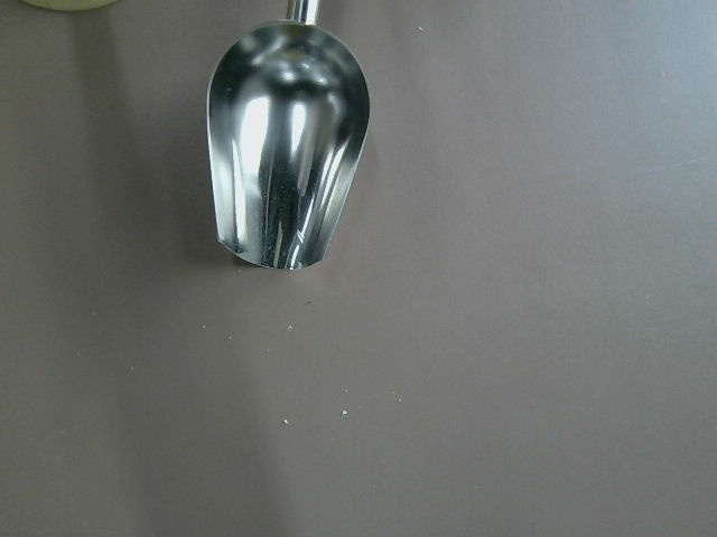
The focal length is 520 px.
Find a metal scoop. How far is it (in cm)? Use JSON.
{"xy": [287, 103], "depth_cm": 32.0}
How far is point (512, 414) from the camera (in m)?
0.356
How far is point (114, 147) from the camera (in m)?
0.343
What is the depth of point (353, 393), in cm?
35.1
